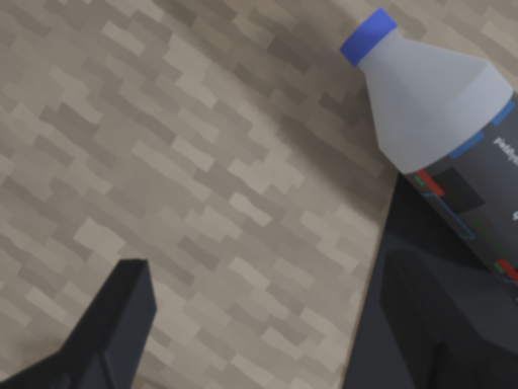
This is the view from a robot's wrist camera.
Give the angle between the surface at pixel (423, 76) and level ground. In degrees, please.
31
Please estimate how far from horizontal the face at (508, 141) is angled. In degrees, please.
2
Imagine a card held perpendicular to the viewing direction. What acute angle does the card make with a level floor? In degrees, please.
3
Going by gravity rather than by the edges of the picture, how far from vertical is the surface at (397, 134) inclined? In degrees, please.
25
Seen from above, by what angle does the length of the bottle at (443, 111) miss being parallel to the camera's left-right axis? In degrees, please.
47
